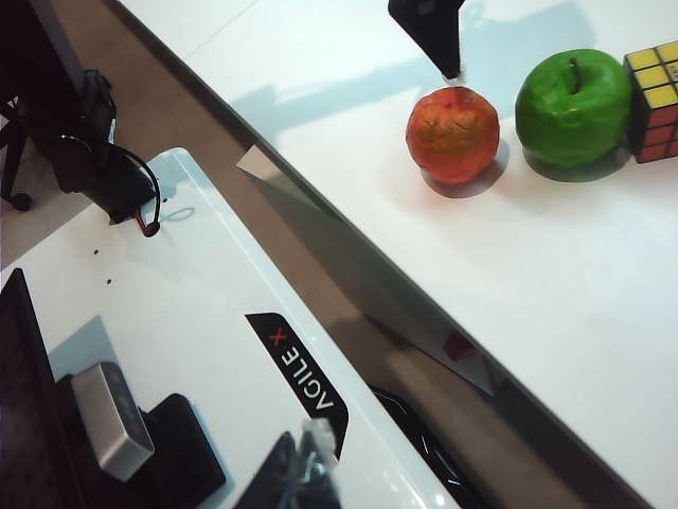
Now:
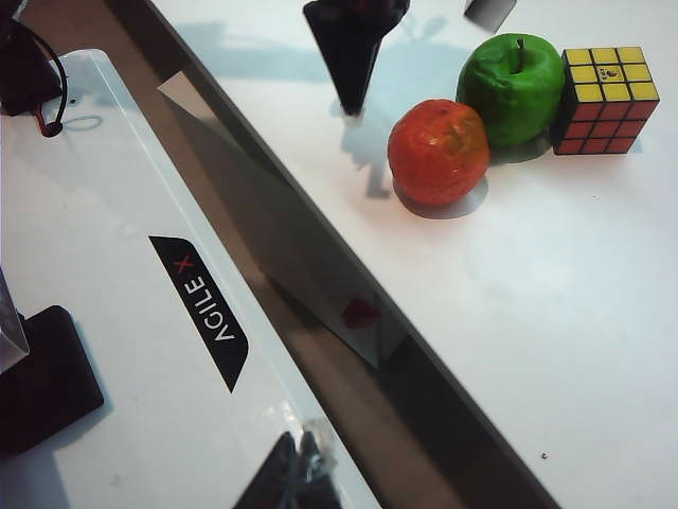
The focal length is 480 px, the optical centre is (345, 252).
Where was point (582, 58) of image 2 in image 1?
[647, 60]
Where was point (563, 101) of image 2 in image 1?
[634, 109]
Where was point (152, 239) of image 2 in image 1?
[247, 317]
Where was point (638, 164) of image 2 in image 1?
out of view
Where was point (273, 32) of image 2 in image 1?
[328, 98]
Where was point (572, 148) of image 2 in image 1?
[655, 154]
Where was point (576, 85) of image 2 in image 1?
[645, 90]
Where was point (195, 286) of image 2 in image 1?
[291, 357]
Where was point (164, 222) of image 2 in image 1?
[255, 299]
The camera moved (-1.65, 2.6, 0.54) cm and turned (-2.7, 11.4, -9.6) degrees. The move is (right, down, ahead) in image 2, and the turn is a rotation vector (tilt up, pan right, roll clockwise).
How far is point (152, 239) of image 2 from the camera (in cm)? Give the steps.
Same point in image 1: (247, 317)
Lens distortion: small
Without the rotation = (247, 317) rotated by (2.7, -11.4, 9.6) degrees = (135, 271)
Parallax in y = 271 − 239 = 32 px
Pixels from centre = 271 − 252 = 19 px
Depth = (focal length × move down − pixels from centre × move ahead) ÷ parallax = (480 × 2.6 − 19 × 0.54) ÷ 32 = (1248 − 10.26) ÷ 32 = 1237.74 ÷ 32 = 38.7 cm
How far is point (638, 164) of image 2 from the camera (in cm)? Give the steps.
Same point in image 1: out of view, so can't triangulate
Depth ≈ 38.4 cm
